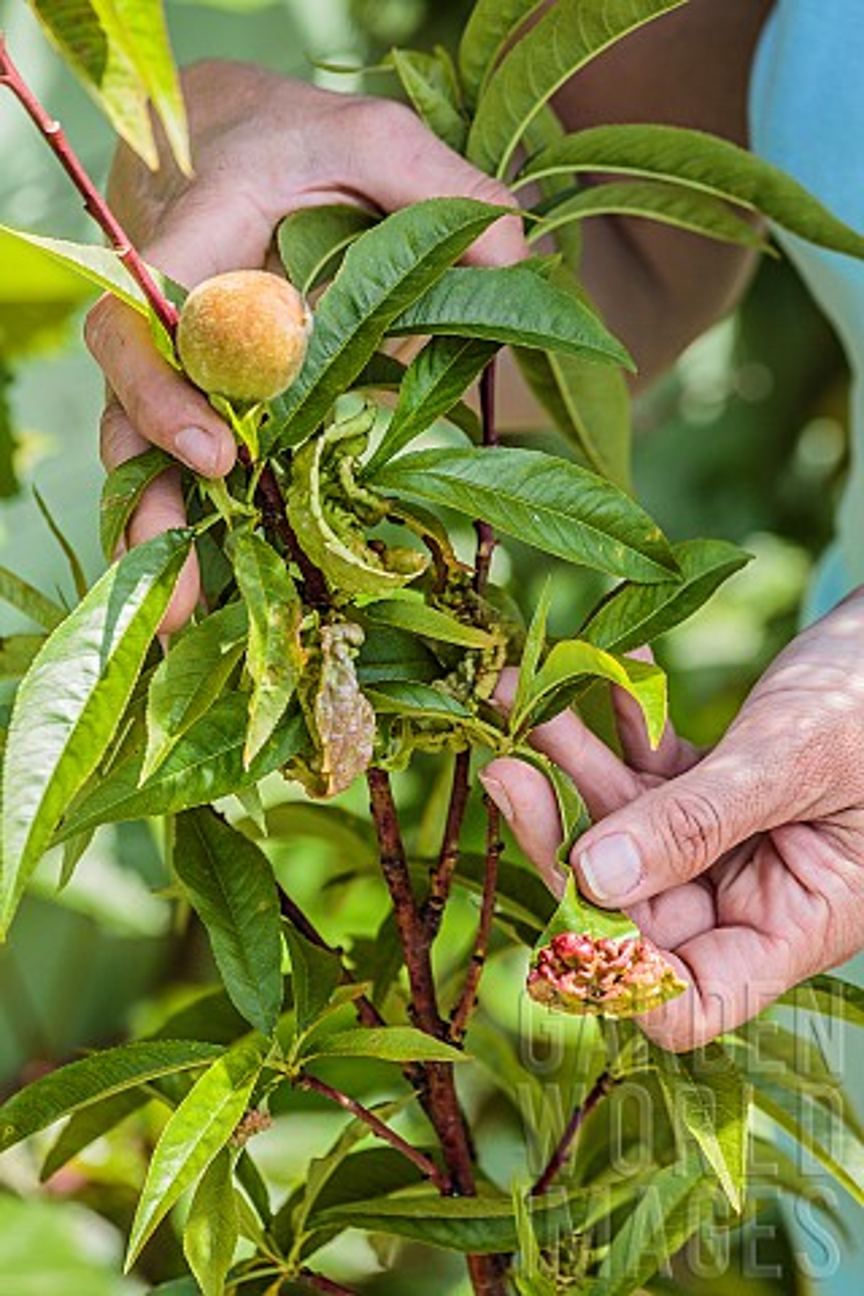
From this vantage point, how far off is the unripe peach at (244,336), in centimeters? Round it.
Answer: The unripe peach at (244,336) sits 80 centimeters from the camera.
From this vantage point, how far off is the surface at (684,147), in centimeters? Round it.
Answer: The surface at (684,147) sits 97 centimeters from the camera.
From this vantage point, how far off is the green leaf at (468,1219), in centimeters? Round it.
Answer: The green leaf at (468,1219) sits 94 centimeters from the camera.
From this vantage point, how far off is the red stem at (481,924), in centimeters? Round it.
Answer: The red stem at (481,924) sits 93 centimeters from the camera.
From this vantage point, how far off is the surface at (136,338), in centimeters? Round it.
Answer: The surface at (136,338) sits 85 centimeters from the camera.
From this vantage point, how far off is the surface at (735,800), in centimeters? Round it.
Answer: The surface at (735,800) sits 93 centimeters from the camera.
